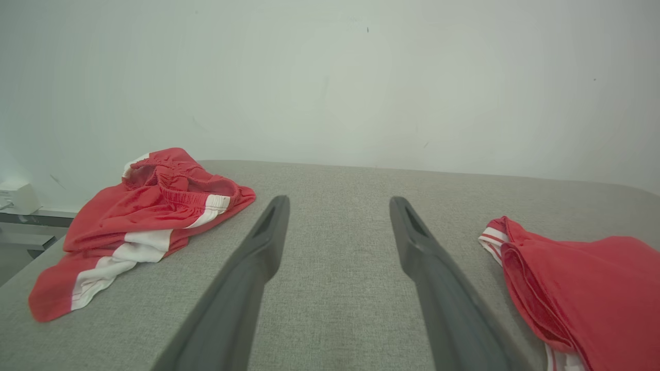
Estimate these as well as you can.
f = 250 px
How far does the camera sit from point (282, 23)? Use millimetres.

519

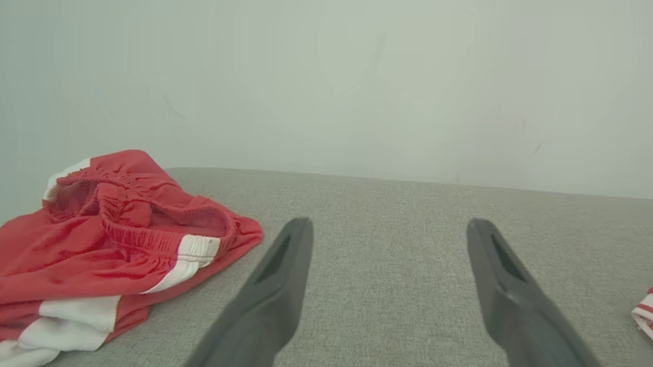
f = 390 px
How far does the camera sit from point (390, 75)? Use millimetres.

572

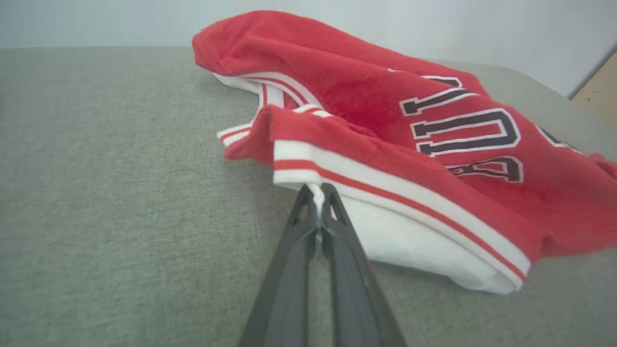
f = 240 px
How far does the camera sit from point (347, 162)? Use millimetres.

113

